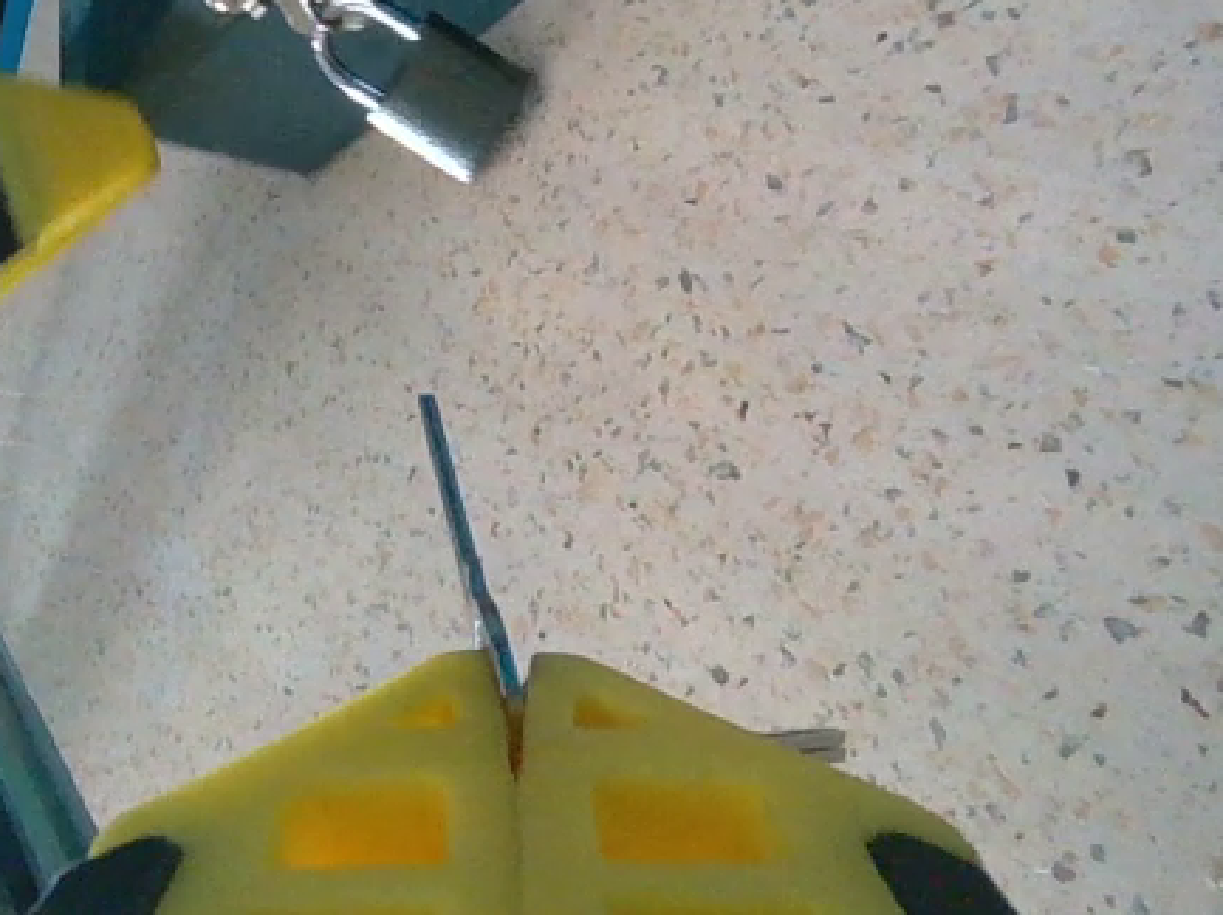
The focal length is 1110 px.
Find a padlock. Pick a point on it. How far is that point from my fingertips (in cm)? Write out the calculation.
Where the fingertips would meet: at (520, 715), depth ≈ 9.3 cm
Padlock: at (453, 103), depth ≈ 25.4 cm
Forward = object depth - fingertip depth = 25.4 - 9.3 = 16.1 cm
Right of the fingertips ≈ -1.3 cm
Down from the fingertips ≈ -8.1 cm
Straight-line distance = sqrt(forward^2 + right^2 + down^2) = sqrt(16.1^2 + (-1.3)^2 + (-8.1)^2) = 18.1 cm
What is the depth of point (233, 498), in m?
0.353
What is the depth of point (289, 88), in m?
0.286
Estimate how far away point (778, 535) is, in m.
0.195
